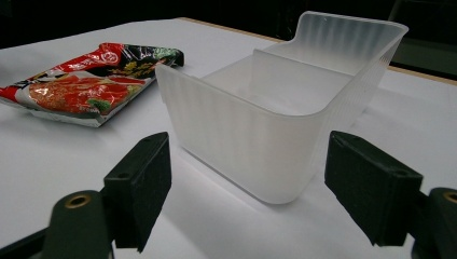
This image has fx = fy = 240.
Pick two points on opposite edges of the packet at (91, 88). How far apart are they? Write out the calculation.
True size ≈ 21.0 cm
Edge pixels: (32, 114), (179, 50)
Size in pixels = √((179 - 32)² + (114 - 50)²) = 160 px
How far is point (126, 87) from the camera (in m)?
0.27
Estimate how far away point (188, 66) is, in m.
0.40
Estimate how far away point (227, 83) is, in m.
0.26
